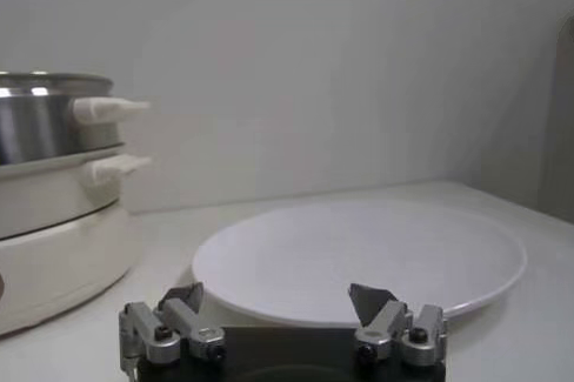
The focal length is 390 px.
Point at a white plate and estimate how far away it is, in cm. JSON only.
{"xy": [362, 255], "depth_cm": 42.6}
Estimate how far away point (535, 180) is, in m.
0.75
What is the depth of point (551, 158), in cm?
73.7
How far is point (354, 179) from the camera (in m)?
0.73
